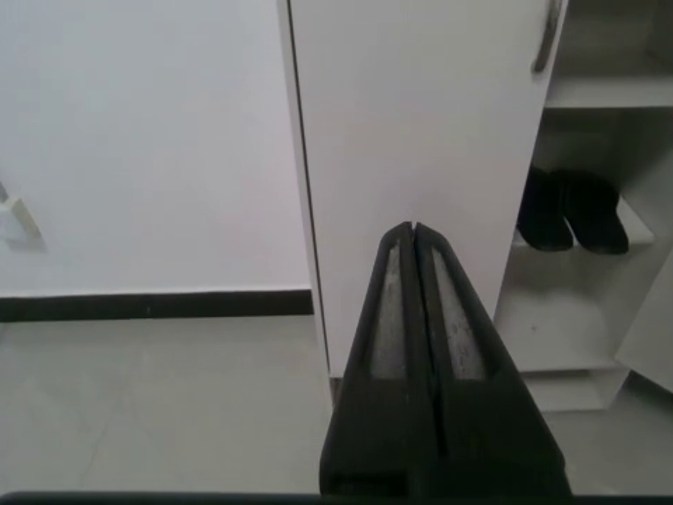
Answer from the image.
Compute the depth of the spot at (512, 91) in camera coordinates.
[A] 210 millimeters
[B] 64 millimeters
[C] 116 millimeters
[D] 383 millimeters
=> [D] 383 millimeters
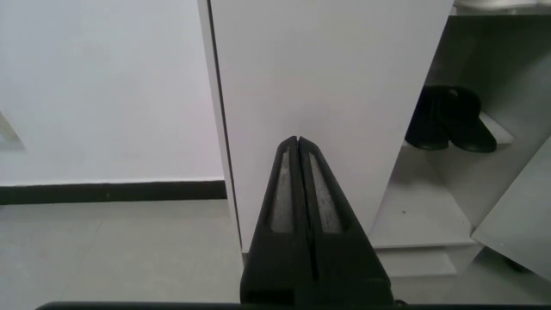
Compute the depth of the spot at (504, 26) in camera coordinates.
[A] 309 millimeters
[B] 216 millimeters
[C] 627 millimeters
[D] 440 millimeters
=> [D] 440 millimeters
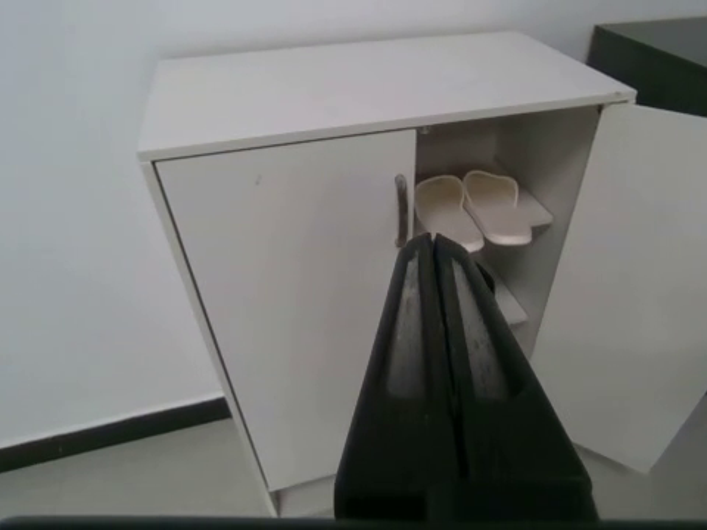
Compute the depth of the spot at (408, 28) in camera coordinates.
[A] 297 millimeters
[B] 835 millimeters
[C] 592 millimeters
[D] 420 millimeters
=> [C] 592 millimeters
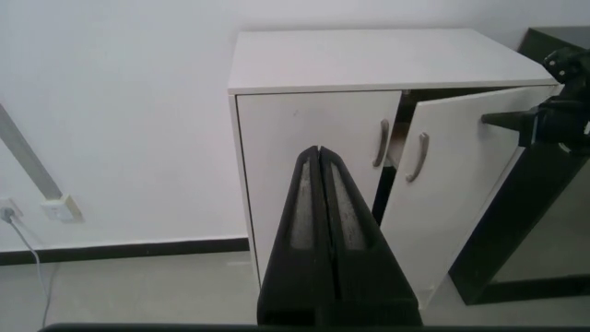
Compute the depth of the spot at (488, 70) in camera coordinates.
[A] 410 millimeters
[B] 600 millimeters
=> [A] 410 millimeters
